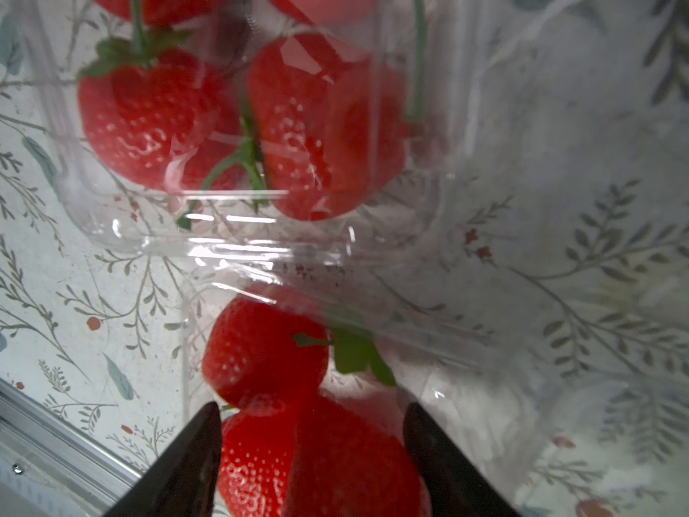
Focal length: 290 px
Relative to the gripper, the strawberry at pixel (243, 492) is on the left.
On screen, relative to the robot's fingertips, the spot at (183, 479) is lower.
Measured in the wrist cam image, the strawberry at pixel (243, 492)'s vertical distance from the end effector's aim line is 0.02 metres down.
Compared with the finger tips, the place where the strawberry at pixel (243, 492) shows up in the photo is lower.
